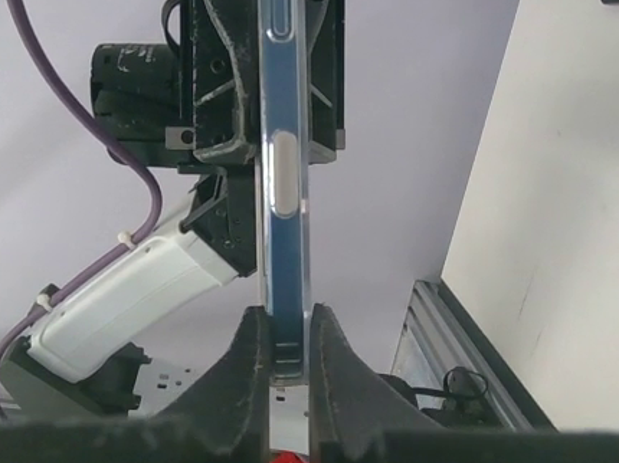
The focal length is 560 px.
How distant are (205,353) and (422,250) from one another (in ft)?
1.18

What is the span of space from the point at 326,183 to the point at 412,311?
230mm

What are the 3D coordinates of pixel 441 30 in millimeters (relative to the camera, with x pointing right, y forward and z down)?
(169, 730, -257)

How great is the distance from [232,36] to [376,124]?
1.880ft

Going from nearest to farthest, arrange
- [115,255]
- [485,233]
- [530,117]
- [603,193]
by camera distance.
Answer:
[115,255], [603,193], [530,117], [485,233]

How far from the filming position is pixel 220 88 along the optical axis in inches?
9.16

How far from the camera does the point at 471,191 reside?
69.0 cm

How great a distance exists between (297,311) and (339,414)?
0.05 meters

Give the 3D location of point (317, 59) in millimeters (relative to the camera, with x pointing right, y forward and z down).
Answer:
(3, 230, -70)

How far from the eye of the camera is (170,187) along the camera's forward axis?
2.433 feet

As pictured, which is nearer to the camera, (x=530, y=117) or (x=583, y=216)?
(x=583, y=216)

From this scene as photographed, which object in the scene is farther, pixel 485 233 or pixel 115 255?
pixel 485 233

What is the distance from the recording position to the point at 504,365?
54.4 centimetres

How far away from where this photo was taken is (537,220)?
0.53m

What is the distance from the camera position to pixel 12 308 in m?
0.78

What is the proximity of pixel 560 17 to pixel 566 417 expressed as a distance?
0.37 metres

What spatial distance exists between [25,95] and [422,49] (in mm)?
506

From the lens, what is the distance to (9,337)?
0.42 metres

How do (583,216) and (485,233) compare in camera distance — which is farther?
(485,233)

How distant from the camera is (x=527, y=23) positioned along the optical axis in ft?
2.02

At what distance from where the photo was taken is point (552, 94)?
540 mm

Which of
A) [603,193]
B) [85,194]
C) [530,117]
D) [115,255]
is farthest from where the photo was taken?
[85,194]

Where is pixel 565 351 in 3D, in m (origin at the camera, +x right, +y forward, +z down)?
(0.207, 0.453, 0.098)
